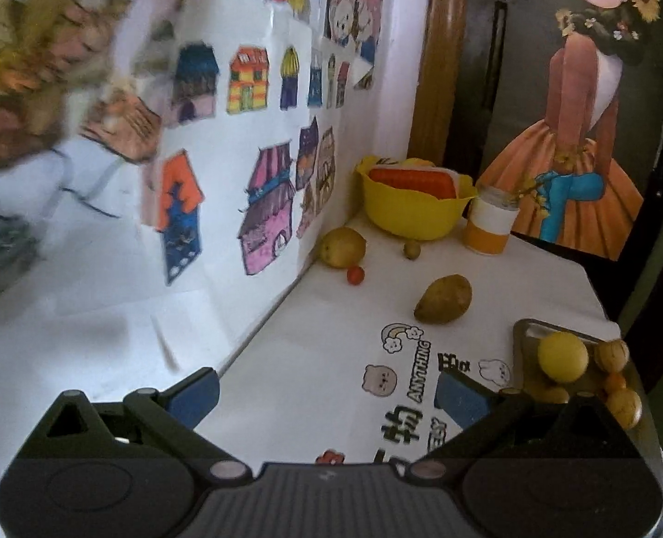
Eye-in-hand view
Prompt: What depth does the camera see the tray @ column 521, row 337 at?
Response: 36.2 cm

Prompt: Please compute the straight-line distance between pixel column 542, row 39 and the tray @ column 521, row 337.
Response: 78.8 cm

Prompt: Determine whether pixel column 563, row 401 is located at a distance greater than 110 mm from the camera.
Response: Yep

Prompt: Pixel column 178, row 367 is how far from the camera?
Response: 22.6 cm

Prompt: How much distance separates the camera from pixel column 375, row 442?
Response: 24.8 cm

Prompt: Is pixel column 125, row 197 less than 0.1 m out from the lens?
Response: Nope

